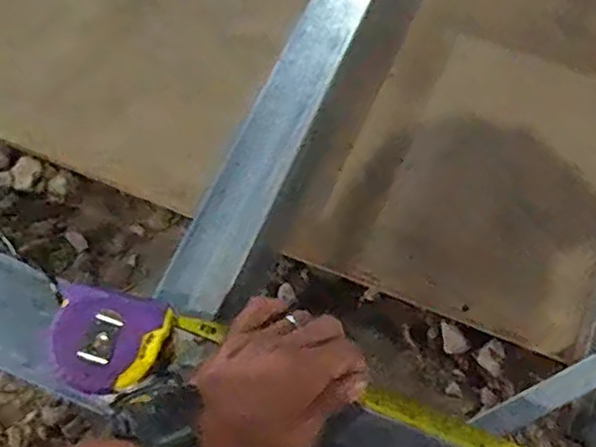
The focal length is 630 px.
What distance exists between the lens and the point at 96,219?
0.715 metres

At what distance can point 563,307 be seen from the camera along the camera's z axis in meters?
0.621

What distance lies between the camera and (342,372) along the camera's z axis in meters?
0.408

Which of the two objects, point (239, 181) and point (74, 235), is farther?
point (74, 235)

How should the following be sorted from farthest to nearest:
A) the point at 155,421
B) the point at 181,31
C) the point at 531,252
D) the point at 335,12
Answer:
the point at 181,31, the point at 531,252, the point at 335,12, the point at 155,421

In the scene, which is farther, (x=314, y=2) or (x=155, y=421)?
(x=314, y=2)

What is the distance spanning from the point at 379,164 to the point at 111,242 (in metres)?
0.305

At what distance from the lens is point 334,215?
0.660 m

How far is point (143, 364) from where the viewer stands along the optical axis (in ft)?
1.365

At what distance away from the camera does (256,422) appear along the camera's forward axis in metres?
0.371

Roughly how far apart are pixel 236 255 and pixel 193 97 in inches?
13.10

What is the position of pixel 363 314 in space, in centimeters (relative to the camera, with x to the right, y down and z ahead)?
(7.1, 9.7, 66.1)

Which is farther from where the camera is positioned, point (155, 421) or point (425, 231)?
point (425, 231)

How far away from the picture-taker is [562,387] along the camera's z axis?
0.508 meters

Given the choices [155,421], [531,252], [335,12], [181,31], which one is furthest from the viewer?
[181,31]

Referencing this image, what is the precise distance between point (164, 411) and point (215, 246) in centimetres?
14.6

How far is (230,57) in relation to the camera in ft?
2.481

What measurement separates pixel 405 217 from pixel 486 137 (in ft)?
0.417

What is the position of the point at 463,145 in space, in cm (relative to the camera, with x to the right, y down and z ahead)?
(18.2, -8.5, 68.5)

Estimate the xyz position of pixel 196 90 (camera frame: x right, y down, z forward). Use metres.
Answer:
(-0.115, -0.152, 0.745)

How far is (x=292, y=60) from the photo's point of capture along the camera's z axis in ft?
1.745

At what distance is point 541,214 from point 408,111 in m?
0.187

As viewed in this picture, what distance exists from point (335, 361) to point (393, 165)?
0.324 m
